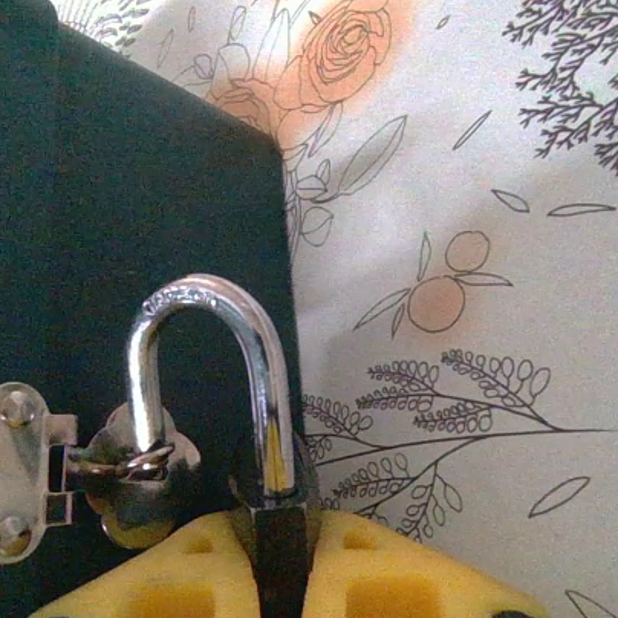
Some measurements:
So in this shot, is the blue tin box at [87, 262] right or left of the table cover at [545, 340]?

left

If the gripper travels 3.9 cm the way it's pointing, do its fingertips stop short of the point level with the table cover at [545, 340]?

no

Seen from the wrist camera, is moving the padlock at [269, 416] toward the table cover at [545, 340] a move to the right or to the left?

right

vertically in the picture, does the blue tin box at [87, 262] go down or up to reach the padlock at [269, 416]?

down

